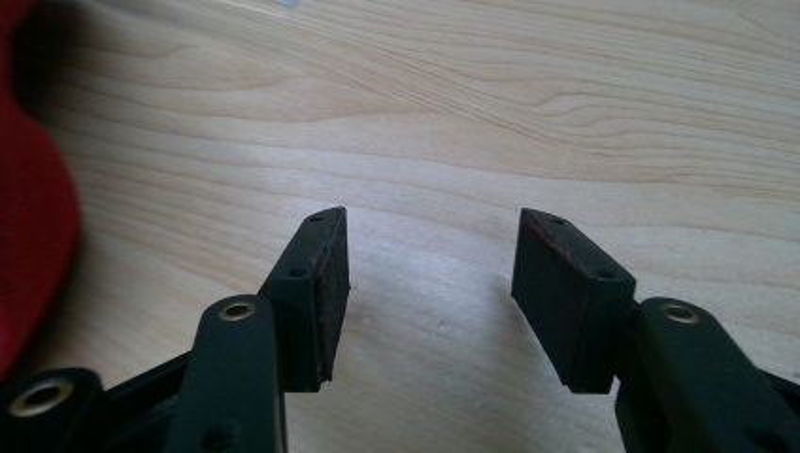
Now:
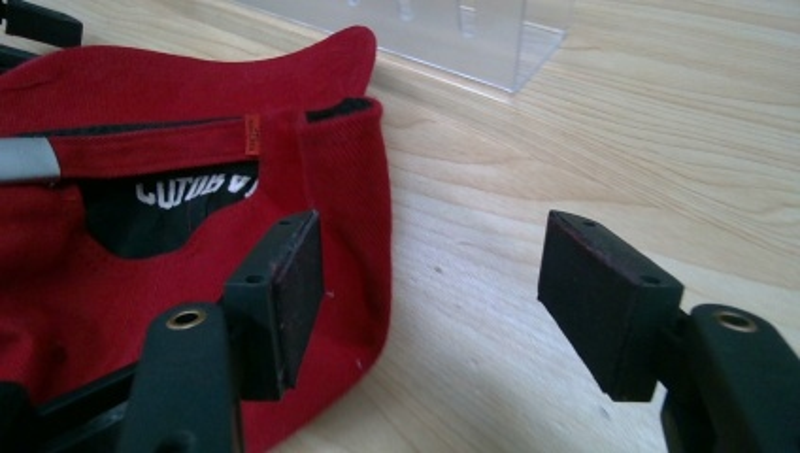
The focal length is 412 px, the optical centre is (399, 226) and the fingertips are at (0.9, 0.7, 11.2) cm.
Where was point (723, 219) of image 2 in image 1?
[502, 116]
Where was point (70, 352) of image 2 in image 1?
out of view
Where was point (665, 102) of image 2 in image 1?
[452, 0]
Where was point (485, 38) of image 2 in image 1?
out of view
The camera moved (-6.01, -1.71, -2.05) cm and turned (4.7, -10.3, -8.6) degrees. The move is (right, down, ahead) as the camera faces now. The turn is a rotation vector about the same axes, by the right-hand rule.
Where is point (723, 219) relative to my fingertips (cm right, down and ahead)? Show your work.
Same point in image 1: (502, 116)
Lens distortion: small
Without the rotation = (502, 116) rotated by (-4.7, 10.3, 8.6) degrees = (596, 168)
Parallax in x = 596 - 723 = -127 px
Pixels from centre = 596 - 399 = 197 px
Depth = (focal length * move right - pixels from centre * move ahead) / parallax = (412 * (-6.01) - 197 * (-2.05)) / (-127) = (-2476.12 - (-403.85)) / (-127) = -2072.27 / (-127) = 16.3 cm
Right of the camera: about 13.0 cm
Down from the camera: about -0.2 cm
Offset = (right, down, depth) - fingertips = (13.0, -0.2, 16.3) - (0.9, 0.7, 11.2) = (12.1, -0.9, 5.1) cm
Between the fingers? no
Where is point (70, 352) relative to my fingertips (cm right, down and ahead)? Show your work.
Same point in image 1: out of view, so can't triangulate
Depth: about 15.0 cm
Right of the camera = (x - centre x) * depth / focal length = (70 - 399) * 15.0 / 412 = -12.0 cm
Down from the camera = (y - centre y) * depth / focal length = (352 - 226) * 15.0 / 412 = 4.6 cm
Offset = (right, down, depth) - fingertips = (-12.0, 4.6, 15.0) - (0.9, 0.7, 11.2) = (-12.9, 3.9, 3.8) cm
Between the fingers? no
